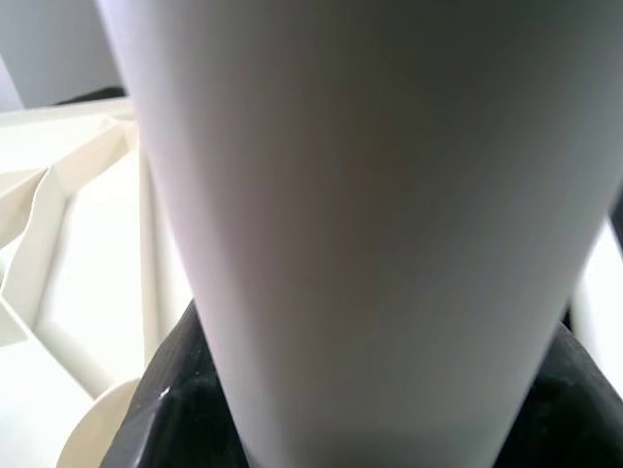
Operator: At what distance from the camera does the spot at pixel <140, 18> appear? Round it.
Robot: The spot at pixel <140, 18> is at a depth of 4cm.
Operator: Guess how far the spot at pixel <574, 361> is from the lens. Round it.
Robot: The spot at pixel <574, 361> has a depth from the camera of 6cm.
Operator: Next, the distance between the spot at pixel <140, 18> and the spot at pixel <200, 122>. Round it.
Robot: The spot at pixel <140, 18> and the spot at pixel <200, 122> sit about 1cm from each other.
